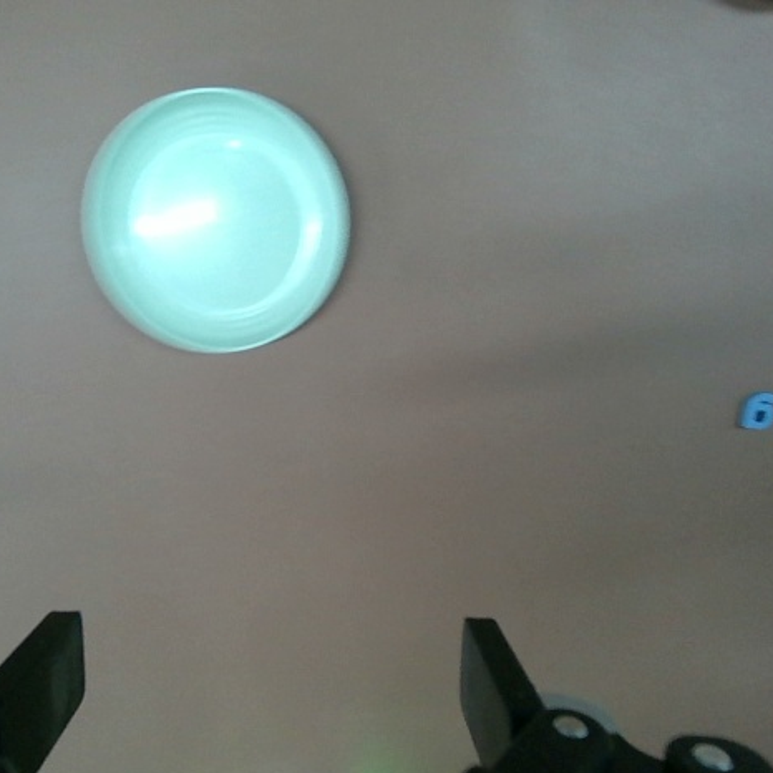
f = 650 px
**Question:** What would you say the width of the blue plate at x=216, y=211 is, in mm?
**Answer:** 208

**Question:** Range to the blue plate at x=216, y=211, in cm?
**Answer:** 51.7

